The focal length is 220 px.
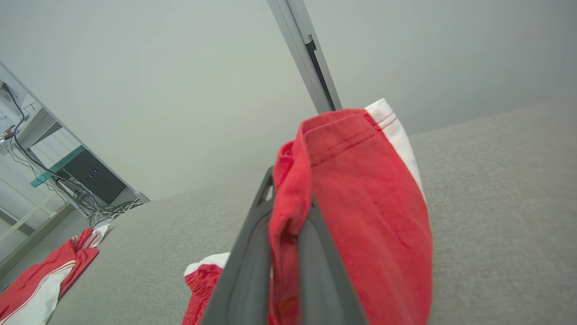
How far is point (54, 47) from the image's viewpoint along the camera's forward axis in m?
0.644

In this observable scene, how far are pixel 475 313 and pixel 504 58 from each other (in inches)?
20.40

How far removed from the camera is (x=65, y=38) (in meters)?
0.619

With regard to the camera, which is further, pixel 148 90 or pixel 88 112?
pixel 88 112

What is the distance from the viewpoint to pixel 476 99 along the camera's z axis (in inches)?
18.75

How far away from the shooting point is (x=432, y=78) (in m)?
0.474

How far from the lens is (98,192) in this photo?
72.66 inches

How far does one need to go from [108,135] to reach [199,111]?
1.548 feet

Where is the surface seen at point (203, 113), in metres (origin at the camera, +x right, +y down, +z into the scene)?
(-0.257, -0.142, 0.675)

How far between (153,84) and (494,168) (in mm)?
787

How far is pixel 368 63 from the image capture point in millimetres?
486

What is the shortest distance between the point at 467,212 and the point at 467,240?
1.15 inches

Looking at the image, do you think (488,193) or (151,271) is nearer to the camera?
(488,193)

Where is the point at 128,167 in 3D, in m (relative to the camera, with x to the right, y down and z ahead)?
(-0.700, 0.034, 0.954)

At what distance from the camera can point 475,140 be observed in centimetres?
25.4

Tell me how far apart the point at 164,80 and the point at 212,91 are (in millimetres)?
154

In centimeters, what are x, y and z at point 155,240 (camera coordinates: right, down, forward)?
(-23.1, 14.2, 38.0)

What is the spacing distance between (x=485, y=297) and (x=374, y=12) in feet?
1.575

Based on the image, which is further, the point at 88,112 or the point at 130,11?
the point at 88,112

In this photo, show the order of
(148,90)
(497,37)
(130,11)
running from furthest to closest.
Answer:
(148,90), (130,11), (497,37)

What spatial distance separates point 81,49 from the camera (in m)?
0.631

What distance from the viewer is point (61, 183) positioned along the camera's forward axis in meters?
1.698

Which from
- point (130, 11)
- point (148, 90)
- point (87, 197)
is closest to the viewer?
point (130, 11)
